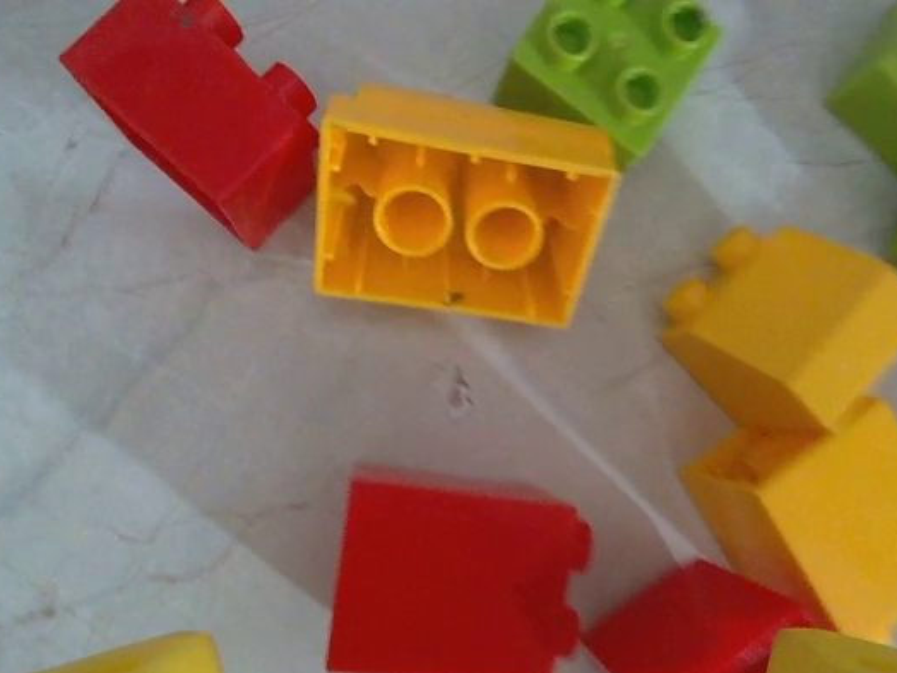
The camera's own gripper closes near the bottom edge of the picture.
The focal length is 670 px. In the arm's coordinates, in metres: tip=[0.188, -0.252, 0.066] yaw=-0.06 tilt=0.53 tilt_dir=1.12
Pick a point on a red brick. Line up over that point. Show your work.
Red brick: at (452, 583)
Going straight down, the gripper lands at: (469, 630)
Error right in the image ≈ -0.003 m
Error up in the image ≈ 0.008 m
Image right, in the arm's axes = (cos(yaw), sin(yaw)) = (cos(-0.06), sin(-0.06)) = (0.998, -0.060)
Image up, in the arm's axes = (-sin(yaw), cos(yaw)) = (0.060, 0.998)
Move = error right · image right + error up · image up = -0.003 · (0.998, -0.060) + 0.008 · (0.060, 0.998) = (-0.003, 0.008) m
Target = tip + move = (0.188, -0.252) + (-0.003, 0.008) = (0.185, -0.244) m
Length of the move = √((-0.003)² + 0.008²) = 0.009 m
Lined up to begin with (within 0.02 m)? 0.009 < 0.02, so yes
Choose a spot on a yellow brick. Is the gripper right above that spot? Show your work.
Yellow brick: at (832, 514)
Going straight down, the gripper lands at: (469, 630)
Error right in the image ≈ 0.067 m
Error up in the image ≈ 0.017 m
Image right, in the arm's axes = (cos(yaw), sin(yaw)) = (cos(-0.06), sin(-0.06)) = (0.998, -0.060)
Image up, in the arm's axes = (-sin(yaw), cos(yaw)) = (0.060, 0.998)
Move = error right · image right + error up · image up = 0.067 · (0.998, -0.060) + 0.017 · (0.060, 0.998) = (0.068, 0.013) m
Target = tip + move = (0.188, -0.252) + (0.068, 0.013) = (0.256, -0.239) m
Length of the move = √(0.068² + 0.013²) = 0.069 m
Lined up (within 0.02 m)? 0.069 ≥ 0.02, so no
